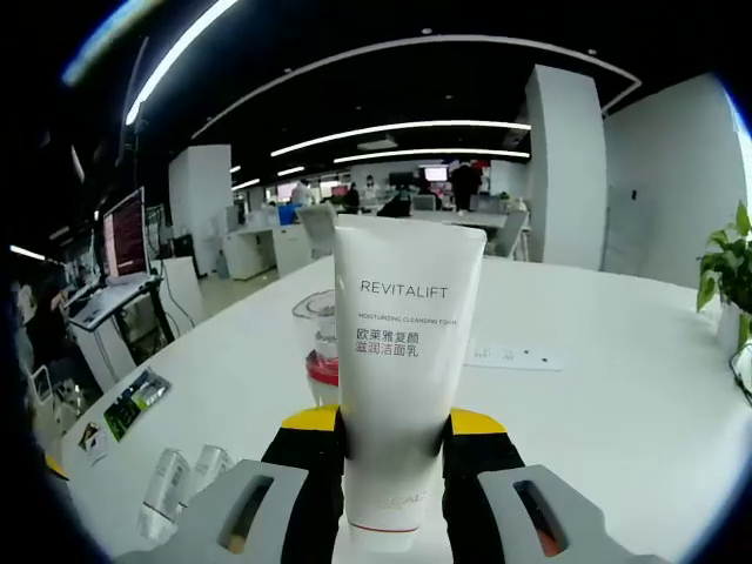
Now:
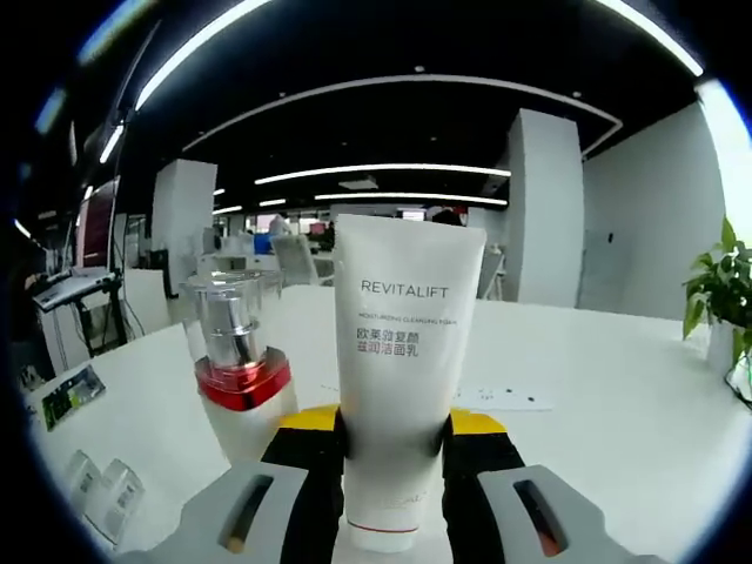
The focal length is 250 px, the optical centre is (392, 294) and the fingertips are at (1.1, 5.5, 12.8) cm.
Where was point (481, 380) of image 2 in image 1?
[501, 340]
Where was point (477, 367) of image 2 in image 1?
[500, 329]
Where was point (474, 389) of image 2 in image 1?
[496, 349]
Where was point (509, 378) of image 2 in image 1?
[527, 339]
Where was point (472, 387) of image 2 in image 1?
[495, 347]
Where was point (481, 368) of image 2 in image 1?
[503, 330]
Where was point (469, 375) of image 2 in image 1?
[490, 337]
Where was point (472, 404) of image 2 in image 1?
[495, 363]
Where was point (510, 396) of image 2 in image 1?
[527, 357]
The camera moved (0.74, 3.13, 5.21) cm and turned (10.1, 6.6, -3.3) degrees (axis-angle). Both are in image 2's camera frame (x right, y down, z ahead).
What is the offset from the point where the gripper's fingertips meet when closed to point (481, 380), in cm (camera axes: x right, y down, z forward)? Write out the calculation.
Match in image 1: (501, 340)
Lens distortion: too large to triangulate
Depth ≈ 32.1 cm
Right of the camera ≈ 12.5 cm
Down from the camera ≈ 12.0 cm
Offset = (right, down, depth) − fingertips = (12.5, 12.0, 32.1) − (1.1, 5.5, 12.8) = (11.4, 6.5, 19.3) cm
Would the fingertips close on that exact spot? no
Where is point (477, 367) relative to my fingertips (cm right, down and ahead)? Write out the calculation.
Match in image 1: (500, 329)
Lens distortion: too large to triangulate
Depth ≈ 35.8 cm
Right of the camera ≈ 13.2 cm
Down from the camera ≈ 11.2 cm
Offset = (right, down, depth) − fingertips = (13.2, 11.2, 35.8) − (1.1, 5.5, 12.8) = (12.1, 5.7, 23.0) cm
Would the fingertips close on that exact spot? no
